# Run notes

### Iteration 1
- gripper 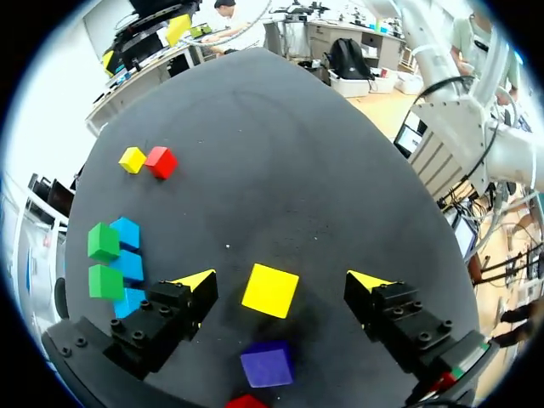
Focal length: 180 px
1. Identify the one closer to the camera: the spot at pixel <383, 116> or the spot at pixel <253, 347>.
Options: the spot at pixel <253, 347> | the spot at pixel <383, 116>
the spot at pixel <253, 347>

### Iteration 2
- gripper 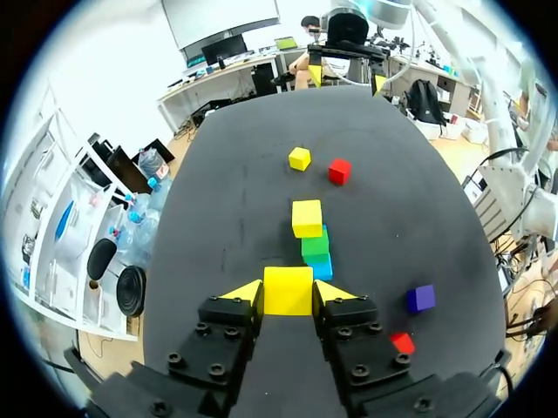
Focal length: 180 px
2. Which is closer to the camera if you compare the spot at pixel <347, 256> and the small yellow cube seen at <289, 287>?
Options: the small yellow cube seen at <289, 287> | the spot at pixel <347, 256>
the small yellow cube seen at <289, 287>

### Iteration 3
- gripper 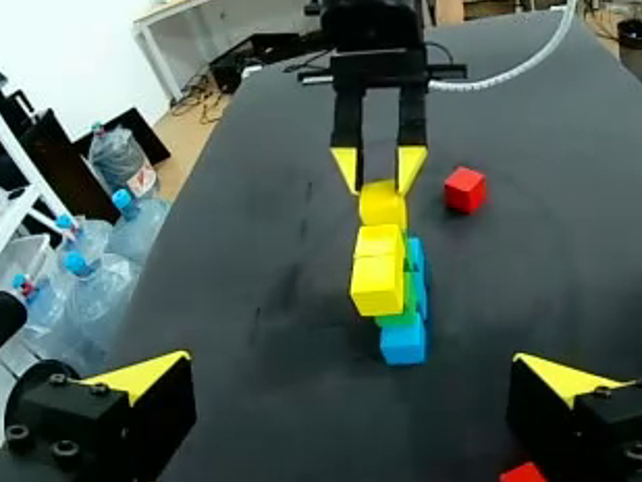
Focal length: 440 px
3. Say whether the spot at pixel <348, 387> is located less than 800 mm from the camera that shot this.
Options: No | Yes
Yes
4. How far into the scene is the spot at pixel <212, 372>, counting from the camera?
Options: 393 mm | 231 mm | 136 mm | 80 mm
393 mm
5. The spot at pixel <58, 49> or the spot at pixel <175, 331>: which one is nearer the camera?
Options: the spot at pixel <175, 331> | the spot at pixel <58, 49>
the spot at pixel <175, 331>
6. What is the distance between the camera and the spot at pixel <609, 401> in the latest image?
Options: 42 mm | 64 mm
64 mm
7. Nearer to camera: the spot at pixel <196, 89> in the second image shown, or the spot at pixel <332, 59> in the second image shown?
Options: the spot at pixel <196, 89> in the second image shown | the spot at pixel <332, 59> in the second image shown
the spot at pixel <332, 59> in the second image shown
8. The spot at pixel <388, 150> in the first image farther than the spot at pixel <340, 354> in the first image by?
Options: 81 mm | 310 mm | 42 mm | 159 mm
81 mm
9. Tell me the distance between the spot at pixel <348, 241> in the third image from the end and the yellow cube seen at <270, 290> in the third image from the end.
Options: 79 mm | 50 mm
79 mm
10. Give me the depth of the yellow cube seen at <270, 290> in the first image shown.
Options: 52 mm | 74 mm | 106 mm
106 mm
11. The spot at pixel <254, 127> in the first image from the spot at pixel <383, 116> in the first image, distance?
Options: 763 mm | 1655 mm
1655 mm
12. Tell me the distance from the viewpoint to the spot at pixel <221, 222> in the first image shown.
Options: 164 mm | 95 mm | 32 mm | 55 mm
164 mm
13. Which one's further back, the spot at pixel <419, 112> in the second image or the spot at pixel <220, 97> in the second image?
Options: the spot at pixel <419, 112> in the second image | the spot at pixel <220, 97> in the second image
the spot at pixel <220, 97> in the second image
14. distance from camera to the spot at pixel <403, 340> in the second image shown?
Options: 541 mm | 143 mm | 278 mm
143 mm
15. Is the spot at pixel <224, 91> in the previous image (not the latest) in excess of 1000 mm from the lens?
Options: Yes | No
Yes
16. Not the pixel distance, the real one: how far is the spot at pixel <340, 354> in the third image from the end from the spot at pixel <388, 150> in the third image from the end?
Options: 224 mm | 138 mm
224 mm
